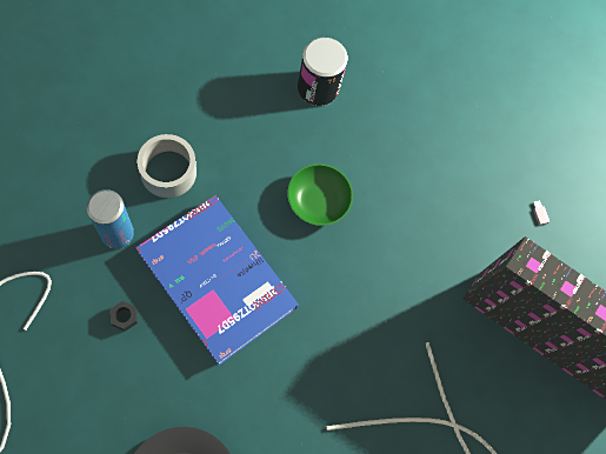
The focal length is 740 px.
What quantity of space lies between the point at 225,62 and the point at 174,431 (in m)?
0.636

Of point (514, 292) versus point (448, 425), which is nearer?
point (514, 292)

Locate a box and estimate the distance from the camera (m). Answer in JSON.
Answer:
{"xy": [573, 325], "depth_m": 1.049}

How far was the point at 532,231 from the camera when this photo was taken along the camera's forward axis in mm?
1273

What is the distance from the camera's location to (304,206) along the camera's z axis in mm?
1243

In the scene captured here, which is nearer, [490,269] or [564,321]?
[564,321]

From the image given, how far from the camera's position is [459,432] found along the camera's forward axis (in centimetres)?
114.9

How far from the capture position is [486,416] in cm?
116.6

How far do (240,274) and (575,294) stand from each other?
49.3 centimetres

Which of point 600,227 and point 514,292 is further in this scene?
point 600,227

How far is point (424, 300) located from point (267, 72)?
1.591ft

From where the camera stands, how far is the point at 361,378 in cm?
116.6

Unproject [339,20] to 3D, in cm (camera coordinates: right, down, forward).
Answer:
(6.7, -38.1, 136.9)

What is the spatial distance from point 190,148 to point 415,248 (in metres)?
0.408

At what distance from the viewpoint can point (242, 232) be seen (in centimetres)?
119.1

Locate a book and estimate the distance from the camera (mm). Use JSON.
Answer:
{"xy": [217, 279], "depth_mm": 1163}

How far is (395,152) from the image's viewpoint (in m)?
1.295

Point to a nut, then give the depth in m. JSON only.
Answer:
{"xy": [120, 308], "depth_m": 1.150}

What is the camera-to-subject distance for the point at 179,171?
4.088 ft

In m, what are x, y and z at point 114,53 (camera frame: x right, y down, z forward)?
(-0.333, -0.307, 1.304)
